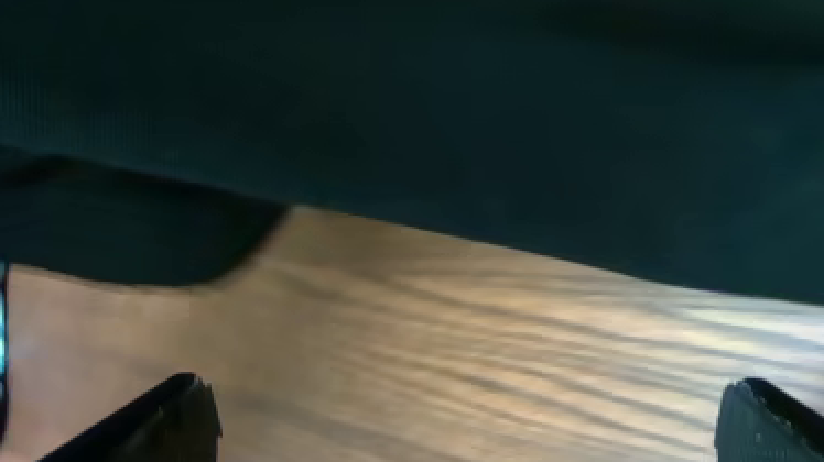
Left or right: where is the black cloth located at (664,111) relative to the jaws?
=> right
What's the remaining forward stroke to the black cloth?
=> 6.0 inches
